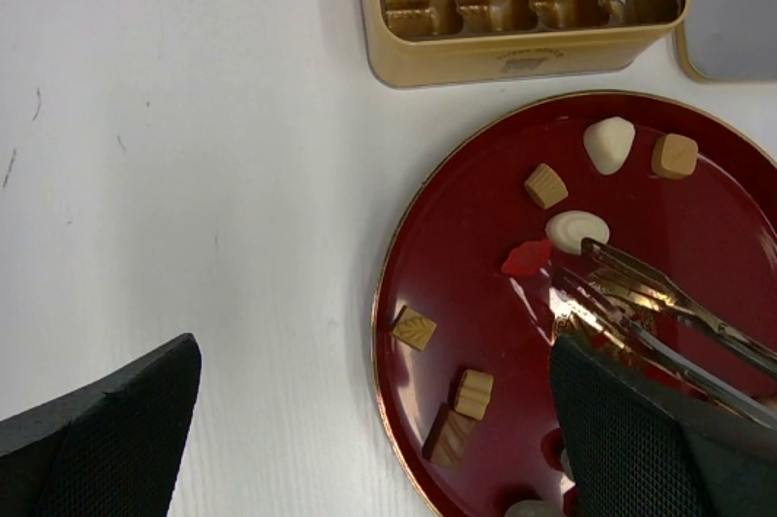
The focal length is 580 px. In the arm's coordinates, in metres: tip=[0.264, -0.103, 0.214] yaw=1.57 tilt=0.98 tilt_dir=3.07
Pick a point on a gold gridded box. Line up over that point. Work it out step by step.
Gold gridded box: pixel (462, 3)
Where the gripper would land: (343, 347)
Offset right in the image ≈ 0.071 m
Offset up in the image ≈ 0.209 m
Image right, in the arm's axes = (cos(yaw), sin(yaw)) = (cos(1.57), sin(1.57)) = (0.001, 1.000)
Image up, in the arm's axes = (-sin(yaw), cos(yaw)) = (-1.000, 0.001)
Move = offset right × image right + offset up × image up = 0.071 × (0.001, 1.000) + 0.209 × (-1.000, 0.001) = (-0.209, 0.071) m
Goal = tip + move = (0.264, -0.103) + (-0.209, 0.071) = (0.055, -0.032) m
Length of the move = √((-0.209)² + 0.071²) = 0.221 m
Lined up to begin with (within 0.02 m)? 0.221 ≥ 0.02, so no
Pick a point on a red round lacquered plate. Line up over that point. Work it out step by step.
Red round lacquered plate: pixel (730, 230)
Where the gripper would land: (343, 347)
Offset right in the image ≈ 0.254 m
Offset up in the image ≈ 0.075 m
Image right, in the arm's axes = (cos(yaw), sin(yaw)) = (cos(1.57), sin(1.57)) = (0.001, 1.000)
Image up, in the arm's axes = (-sin(yaw), cos(yaw)) = (-1.000, 0.001)
Move = offset right × image right + offset up × image up = 0.254 × (0.001, 1.000) + 0.075 × (-1.000, 0.001) = (-0.075, 0.254) m
Goal = tip + move = (0.264, -0.103) + (-0.075, 0.254) = (0.189, 0.151) m
Length of the move = √((-0.075)² + 0.254²) = 0.265 m
Lined up to begin with (within 0.02 m)? 0.265 ≥ 0.02, so no
